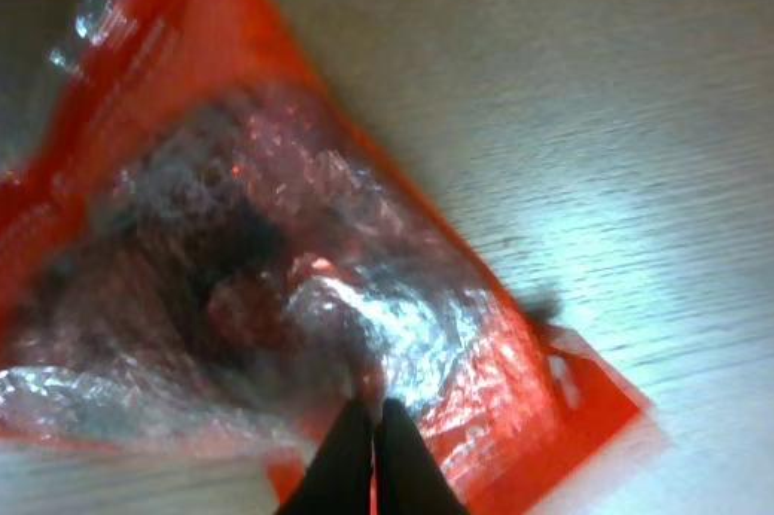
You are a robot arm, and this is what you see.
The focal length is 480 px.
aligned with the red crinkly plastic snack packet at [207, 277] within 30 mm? No
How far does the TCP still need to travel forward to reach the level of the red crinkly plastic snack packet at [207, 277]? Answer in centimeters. 3.0 cm more.
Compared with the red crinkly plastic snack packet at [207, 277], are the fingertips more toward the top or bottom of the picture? The fingertips are closer to the bottom edge than the red crinkly plastic snack packet at [207, 277].
